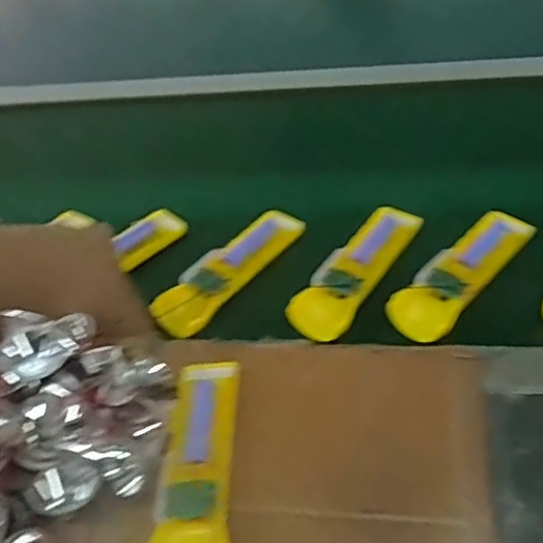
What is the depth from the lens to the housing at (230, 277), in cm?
58.2
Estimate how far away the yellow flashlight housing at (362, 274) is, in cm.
56.1
